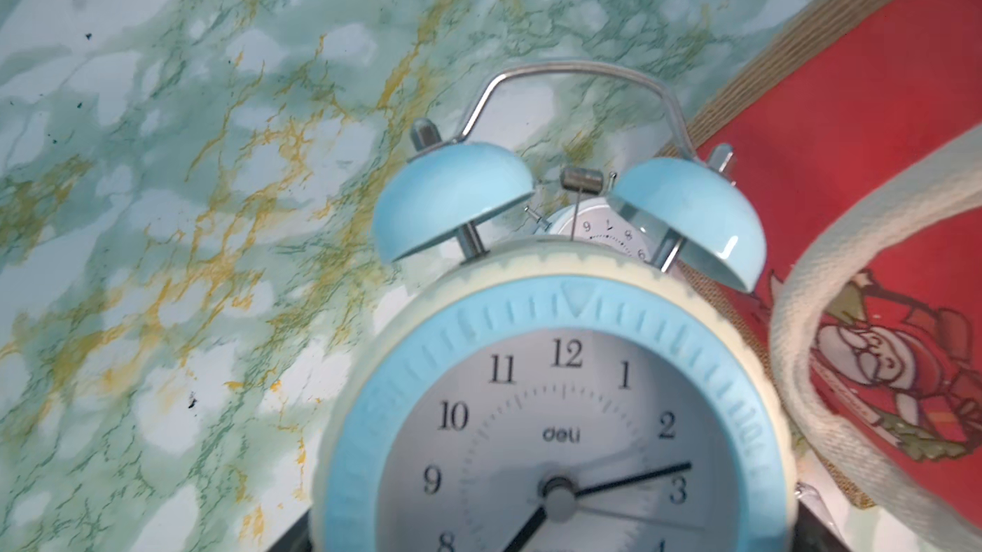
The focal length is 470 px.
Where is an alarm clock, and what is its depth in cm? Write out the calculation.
Location: (555, 433)
Edges: (349, 377), (767, 377)
Size in pixels = 767 - 349 = 418 px
Real size: about 7.0 cm
Depth = focal length * real size / size in pixels = 470 * 7.0 / 418 = 7.9 cm
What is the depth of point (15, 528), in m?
0.24
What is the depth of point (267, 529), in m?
0.26
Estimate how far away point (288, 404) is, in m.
0.27
